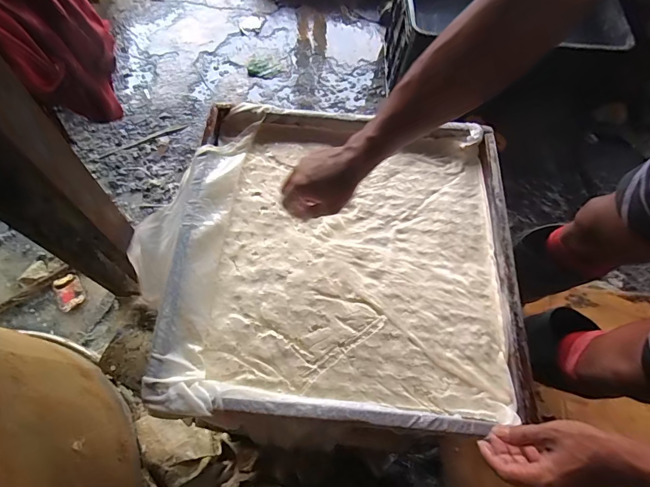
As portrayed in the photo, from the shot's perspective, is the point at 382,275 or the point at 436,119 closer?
the point at 436,119

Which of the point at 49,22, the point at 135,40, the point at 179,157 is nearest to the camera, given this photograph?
the point at 49,22

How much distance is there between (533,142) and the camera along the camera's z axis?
134.4cm

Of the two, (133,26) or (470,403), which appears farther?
(133,26)

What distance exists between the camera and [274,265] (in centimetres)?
60.2

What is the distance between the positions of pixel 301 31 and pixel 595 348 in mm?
1409

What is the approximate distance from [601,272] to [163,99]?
131.0 centimetres

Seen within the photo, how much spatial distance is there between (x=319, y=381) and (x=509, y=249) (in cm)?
35.6

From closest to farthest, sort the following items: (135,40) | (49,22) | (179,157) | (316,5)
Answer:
(49,22)
(179,157)
(135,40)
(316,5)

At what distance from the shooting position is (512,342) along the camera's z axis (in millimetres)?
569

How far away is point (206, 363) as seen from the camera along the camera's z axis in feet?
1.747

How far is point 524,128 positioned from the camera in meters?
1.347

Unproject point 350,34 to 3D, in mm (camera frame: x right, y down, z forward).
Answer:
(95, -825, 1522)

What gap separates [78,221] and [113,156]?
0.772 metres

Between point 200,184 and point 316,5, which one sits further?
point 316,5

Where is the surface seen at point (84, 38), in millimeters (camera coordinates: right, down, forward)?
(-277, -236, 421)

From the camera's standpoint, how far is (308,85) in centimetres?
137.0

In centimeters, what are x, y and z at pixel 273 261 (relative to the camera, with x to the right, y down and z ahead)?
(-8.4, 2.8, 60.5)

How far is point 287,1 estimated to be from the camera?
1560 millimetres

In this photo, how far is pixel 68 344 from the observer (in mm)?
930

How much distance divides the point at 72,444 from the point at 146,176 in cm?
80.6

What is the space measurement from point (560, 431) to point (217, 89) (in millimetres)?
1328

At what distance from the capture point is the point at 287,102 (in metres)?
1.312
